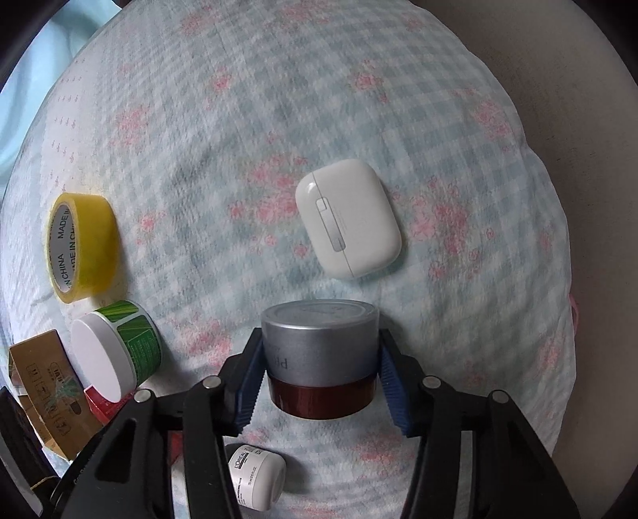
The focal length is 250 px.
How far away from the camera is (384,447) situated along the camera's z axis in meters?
0.139

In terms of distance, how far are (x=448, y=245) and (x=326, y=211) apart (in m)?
0.069

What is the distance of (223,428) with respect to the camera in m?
0.061

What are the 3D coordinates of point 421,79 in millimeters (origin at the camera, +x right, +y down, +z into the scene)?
(65, -125, 110)

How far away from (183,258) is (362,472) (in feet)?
0.681

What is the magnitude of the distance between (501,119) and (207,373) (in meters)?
0.275

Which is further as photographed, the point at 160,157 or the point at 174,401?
the point at 160,157

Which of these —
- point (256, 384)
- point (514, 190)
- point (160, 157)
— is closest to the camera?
point (256, 384)

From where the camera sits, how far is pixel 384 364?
96 millimetres

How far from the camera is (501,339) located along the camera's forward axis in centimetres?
12.4

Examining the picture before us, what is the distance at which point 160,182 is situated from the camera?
134 mm

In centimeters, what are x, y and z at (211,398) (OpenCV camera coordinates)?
(-3.5, 4.0, 6.5)

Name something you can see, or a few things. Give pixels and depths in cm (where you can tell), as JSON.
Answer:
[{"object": "white earbud case", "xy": [349, 217], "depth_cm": 11.0}, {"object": "tape", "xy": [81, 246]}, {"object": "blue-checked floral cloth", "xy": [239, 119], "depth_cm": 12.3}, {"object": "green jar", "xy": [116, 351], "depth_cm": 11.1}]

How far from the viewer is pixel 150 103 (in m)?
0.127

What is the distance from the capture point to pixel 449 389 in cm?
6.7

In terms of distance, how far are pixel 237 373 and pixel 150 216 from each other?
13.3 cm

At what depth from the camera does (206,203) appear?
13.3 cm

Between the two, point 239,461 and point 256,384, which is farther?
point 239,461
